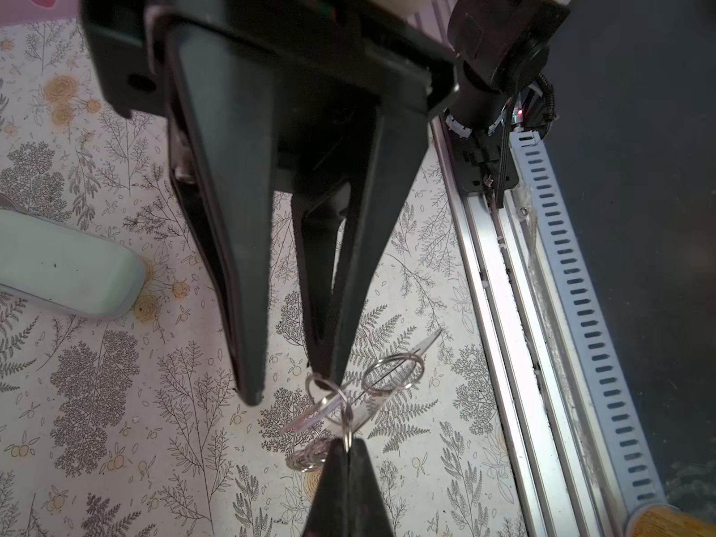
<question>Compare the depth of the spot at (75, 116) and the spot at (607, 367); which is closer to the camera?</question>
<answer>spot at (607, 367)</answer>
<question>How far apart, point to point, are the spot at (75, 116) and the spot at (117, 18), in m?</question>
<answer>0.464</answer>
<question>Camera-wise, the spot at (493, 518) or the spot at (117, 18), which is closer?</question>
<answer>spot at (117, 18)</answer>
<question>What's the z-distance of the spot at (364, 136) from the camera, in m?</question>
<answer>0.087</answer>
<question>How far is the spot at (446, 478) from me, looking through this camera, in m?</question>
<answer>0.283</answer>
